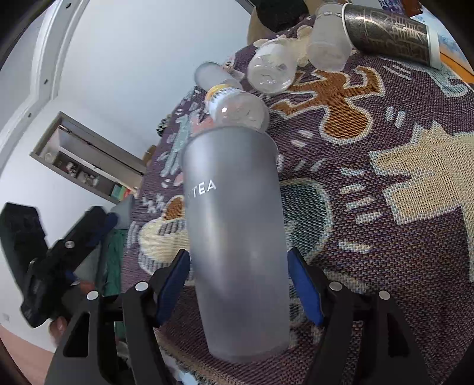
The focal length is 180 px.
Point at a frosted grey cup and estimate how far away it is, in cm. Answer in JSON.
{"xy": [234, 237], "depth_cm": 9.7}
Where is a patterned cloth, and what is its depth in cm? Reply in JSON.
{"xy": [385, 237], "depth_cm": 9.0}
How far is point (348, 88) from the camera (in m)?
0.15
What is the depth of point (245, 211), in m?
0.10
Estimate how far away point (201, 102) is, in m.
0.45
